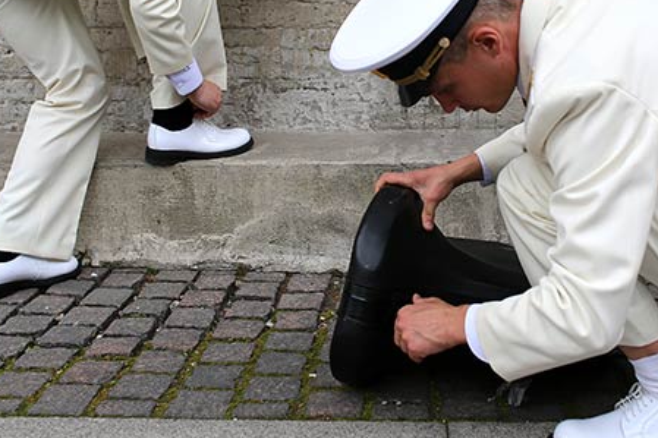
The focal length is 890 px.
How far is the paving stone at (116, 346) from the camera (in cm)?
278.3
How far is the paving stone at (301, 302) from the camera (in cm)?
323.2
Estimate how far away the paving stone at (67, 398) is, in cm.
240.4
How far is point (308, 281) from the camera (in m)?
3.455
